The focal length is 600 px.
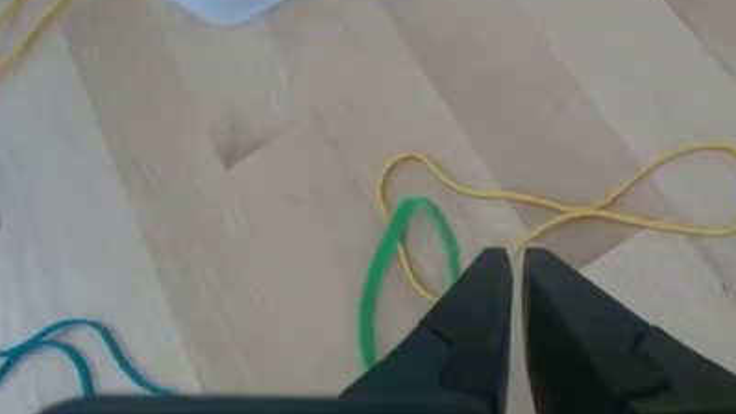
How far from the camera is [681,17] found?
0.690ft

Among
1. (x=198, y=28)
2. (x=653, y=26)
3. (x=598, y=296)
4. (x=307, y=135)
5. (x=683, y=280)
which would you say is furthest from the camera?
(x=198, y=28)

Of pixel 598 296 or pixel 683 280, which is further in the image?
pixel 683 280

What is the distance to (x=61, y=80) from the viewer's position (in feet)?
1.018

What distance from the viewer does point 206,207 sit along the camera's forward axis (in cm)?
26.5

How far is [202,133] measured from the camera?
274 millimetres

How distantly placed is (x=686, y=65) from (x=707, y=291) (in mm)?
83

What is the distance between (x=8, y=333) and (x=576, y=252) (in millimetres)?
243

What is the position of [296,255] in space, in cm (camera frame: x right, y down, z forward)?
(-2.7, 1.9, 24.5)

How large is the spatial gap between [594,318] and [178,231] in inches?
8.65

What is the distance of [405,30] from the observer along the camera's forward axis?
250mm

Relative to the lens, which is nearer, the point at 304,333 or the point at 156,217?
the point at 304,333

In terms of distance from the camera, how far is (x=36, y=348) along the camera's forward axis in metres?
0.278

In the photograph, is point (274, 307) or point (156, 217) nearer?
point (274, 307)

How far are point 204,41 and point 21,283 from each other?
0.134 meters

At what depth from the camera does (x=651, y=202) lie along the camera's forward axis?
7.89 inches

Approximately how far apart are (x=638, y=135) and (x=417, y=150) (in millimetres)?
84

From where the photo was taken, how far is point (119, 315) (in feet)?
0.877

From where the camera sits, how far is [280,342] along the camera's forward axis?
0.784 feet

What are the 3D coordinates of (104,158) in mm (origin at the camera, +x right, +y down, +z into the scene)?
(-117, -23, 290)

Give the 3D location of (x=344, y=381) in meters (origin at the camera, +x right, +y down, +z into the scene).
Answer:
(-0.008, 0.064, 0.226)

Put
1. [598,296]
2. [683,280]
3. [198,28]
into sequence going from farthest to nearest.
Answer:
[198,28] → [683,280] → [598,296]

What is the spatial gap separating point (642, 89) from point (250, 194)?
0.161m
